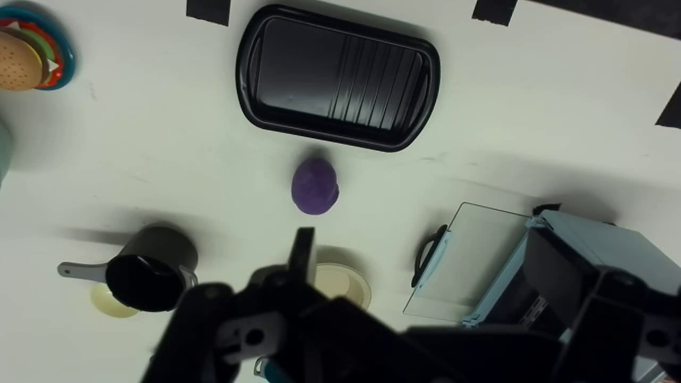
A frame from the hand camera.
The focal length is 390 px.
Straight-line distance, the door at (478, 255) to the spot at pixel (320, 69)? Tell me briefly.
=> approx 0.429m
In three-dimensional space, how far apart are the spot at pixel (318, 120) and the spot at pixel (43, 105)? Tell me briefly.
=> Roughly 0.361m in a straight line.
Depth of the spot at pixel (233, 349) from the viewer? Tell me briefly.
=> About 0.111m.
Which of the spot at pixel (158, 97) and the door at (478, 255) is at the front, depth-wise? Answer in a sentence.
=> The spot at pixel (158, 97) is the nearer one.
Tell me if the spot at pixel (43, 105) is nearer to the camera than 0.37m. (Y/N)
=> N
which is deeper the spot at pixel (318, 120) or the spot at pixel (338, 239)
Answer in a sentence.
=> It's the spot at pixel (338, 239).
